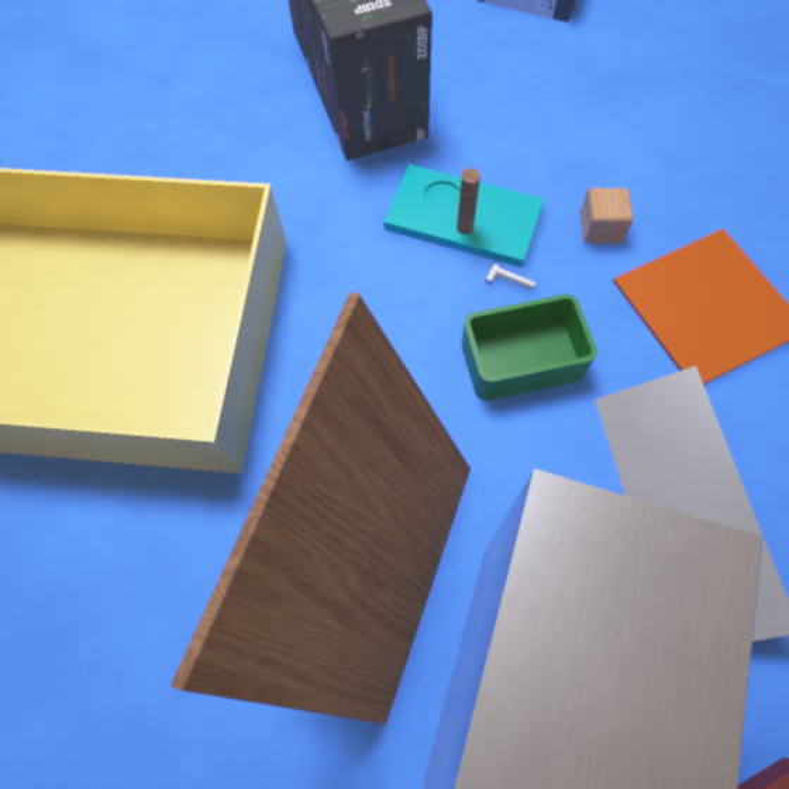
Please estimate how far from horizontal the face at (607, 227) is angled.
approx. 89°
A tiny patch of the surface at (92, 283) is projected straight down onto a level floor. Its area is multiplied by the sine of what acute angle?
approx. 90°
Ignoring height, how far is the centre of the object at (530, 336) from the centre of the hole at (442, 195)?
approx. 141 millimeters
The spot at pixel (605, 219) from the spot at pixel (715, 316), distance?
approx. 100 millimeters
